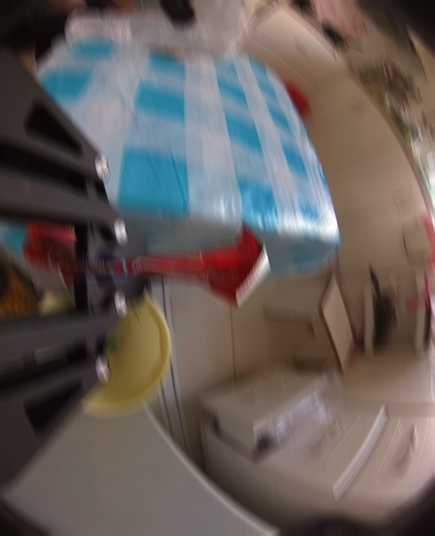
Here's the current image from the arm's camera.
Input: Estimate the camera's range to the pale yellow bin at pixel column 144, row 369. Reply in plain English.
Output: 32 cm from the camera.
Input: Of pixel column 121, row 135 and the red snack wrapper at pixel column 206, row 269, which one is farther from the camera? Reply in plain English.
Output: Farther: pixel column 121, row 135
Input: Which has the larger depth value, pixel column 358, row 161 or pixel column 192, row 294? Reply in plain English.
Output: Pixel column 358, row 161, it's more distant.
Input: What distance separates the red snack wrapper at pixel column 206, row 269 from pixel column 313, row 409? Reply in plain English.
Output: ~52 cm
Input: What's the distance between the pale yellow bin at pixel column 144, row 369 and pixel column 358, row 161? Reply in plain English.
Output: About 147 cm.
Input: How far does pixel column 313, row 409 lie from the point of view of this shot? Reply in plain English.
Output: Depth: 38 cm.
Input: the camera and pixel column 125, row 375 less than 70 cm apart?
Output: Yes
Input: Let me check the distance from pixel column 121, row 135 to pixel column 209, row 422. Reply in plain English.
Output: Approximately 71 cm.
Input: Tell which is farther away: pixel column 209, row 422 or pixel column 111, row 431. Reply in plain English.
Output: pixel column 209, row 422
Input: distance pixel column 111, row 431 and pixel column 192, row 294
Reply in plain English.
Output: roughly 45 cm
